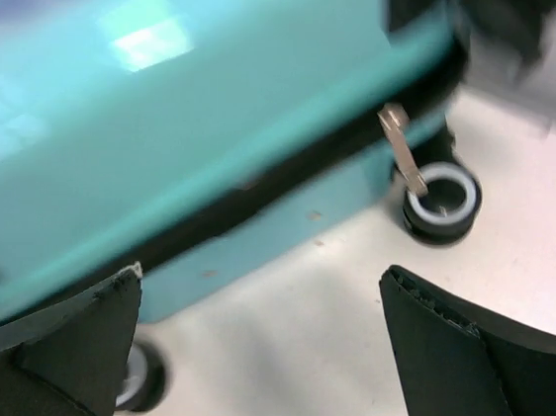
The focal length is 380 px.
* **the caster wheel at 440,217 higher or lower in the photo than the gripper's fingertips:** Higher.
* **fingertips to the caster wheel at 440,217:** 173 millimetres.
